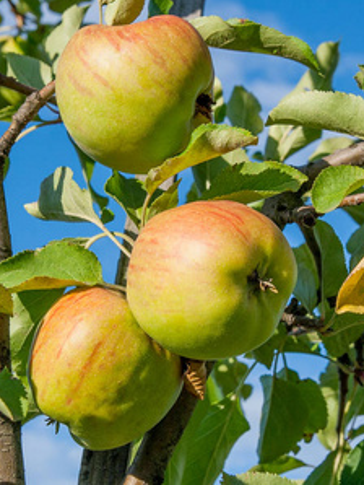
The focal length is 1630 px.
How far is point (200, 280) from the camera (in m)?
0.718
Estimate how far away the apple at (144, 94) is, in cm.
75.2
